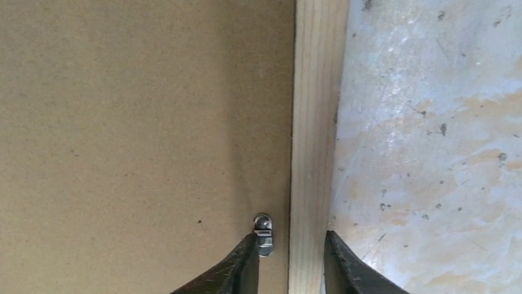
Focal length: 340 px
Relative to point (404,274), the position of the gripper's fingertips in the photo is higher.
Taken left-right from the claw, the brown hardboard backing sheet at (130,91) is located 57 mm to the left.
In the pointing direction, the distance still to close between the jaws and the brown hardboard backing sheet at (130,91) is 24 mm.
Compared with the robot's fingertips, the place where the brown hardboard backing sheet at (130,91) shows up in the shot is higher.
